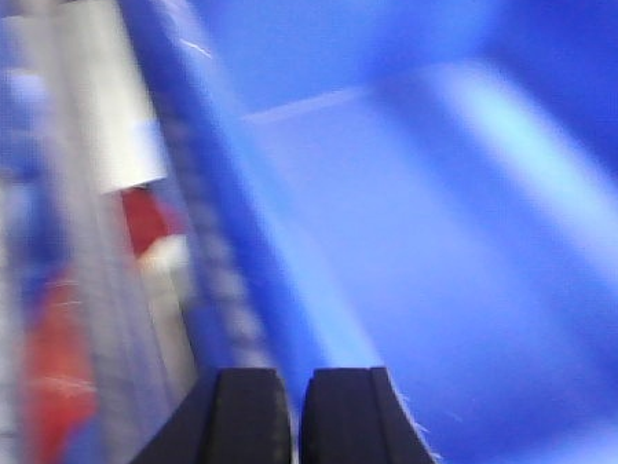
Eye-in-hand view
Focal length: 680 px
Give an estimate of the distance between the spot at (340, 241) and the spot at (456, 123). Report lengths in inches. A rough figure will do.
6 in

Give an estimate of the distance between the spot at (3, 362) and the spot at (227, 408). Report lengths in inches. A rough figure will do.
15 in

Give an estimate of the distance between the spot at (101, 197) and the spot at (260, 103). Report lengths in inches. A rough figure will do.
6 in

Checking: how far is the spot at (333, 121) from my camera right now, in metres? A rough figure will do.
0.56 m

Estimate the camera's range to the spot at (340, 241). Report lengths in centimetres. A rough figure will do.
48 cm

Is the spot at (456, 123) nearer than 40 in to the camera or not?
yes

